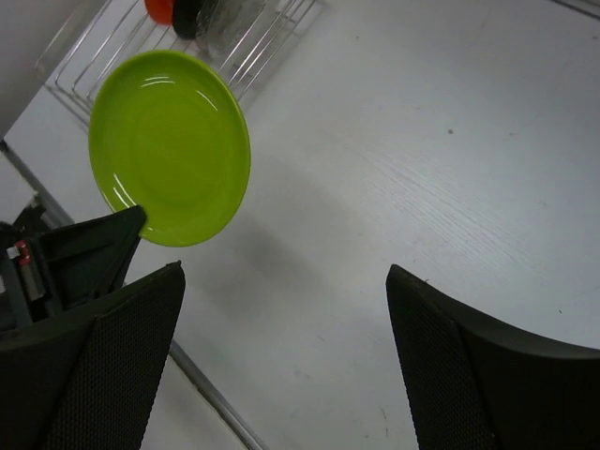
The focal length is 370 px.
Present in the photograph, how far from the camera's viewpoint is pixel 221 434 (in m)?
0.50

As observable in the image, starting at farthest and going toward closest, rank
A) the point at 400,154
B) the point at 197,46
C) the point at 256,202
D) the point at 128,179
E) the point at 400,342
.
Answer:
1. the point at 197,46
2. the point at 256,202
3. the point at 400,154
4. the point at 128,179
5. the point at 400,342

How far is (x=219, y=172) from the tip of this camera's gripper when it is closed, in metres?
0.16

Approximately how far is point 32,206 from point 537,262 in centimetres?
82.7

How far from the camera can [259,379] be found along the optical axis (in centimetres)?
50.4

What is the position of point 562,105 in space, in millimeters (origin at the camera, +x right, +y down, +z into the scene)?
(330, -157, 455)

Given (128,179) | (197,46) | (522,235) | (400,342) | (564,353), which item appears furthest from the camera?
(197,46)

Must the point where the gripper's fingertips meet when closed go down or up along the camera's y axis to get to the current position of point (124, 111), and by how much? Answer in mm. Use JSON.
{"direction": "up", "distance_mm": 114}

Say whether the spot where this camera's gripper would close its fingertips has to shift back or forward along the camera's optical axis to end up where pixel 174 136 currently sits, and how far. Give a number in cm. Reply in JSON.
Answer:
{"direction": "forward", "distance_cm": 14.6}

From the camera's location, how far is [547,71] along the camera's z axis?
46.8 centimetres

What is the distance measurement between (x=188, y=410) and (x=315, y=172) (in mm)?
387

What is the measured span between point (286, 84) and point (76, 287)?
431 mm

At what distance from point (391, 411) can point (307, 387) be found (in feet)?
0.36

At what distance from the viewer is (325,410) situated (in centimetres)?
47.1

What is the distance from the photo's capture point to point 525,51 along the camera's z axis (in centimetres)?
48.1

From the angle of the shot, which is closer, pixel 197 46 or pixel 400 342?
pixel 400 342

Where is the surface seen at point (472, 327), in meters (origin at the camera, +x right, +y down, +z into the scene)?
(0.039, 0.022, 0.083)

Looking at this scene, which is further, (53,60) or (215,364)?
(53,60)

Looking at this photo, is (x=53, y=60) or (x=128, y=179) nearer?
(x=128, y=179)

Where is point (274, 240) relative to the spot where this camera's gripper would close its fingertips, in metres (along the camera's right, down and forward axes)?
(-0.032, -0.002, 0.385)

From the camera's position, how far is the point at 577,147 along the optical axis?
1.450ft

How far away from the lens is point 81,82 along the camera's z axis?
713 mm

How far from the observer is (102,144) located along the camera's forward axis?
0.990 feet

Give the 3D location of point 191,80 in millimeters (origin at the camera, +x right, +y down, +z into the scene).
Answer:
(-81, -112, 273)

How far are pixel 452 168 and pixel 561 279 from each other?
18.3cm

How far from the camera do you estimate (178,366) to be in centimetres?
53.9

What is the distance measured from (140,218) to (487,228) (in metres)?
0.40
